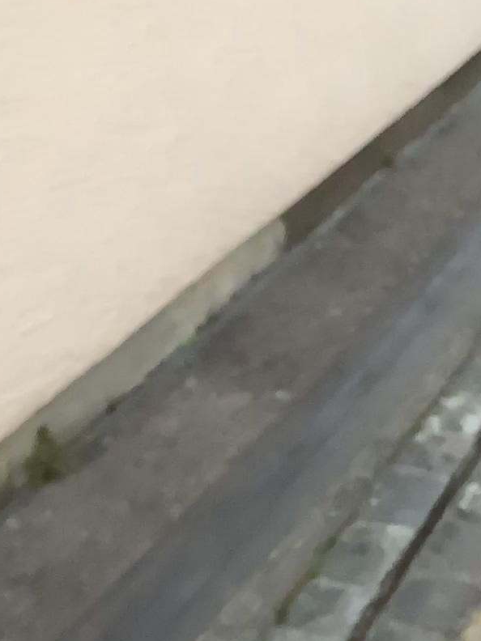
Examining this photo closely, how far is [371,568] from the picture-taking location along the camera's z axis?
219 cm

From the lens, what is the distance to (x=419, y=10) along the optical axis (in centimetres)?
424

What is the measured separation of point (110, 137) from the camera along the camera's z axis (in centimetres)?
268

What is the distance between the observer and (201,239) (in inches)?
121

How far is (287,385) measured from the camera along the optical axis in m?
2.77

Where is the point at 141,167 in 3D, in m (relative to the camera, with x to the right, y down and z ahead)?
(-0.21, -0.33, 2.80)

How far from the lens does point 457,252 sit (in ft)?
11.1

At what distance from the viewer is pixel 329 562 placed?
220cm

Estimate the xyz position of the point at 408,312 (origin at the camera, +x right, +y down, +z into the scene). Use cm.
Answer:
(39, -2, 307)

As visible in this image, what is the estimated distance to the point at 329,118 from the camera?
368 cm

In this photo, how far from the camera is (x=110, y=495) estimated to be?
243 cm
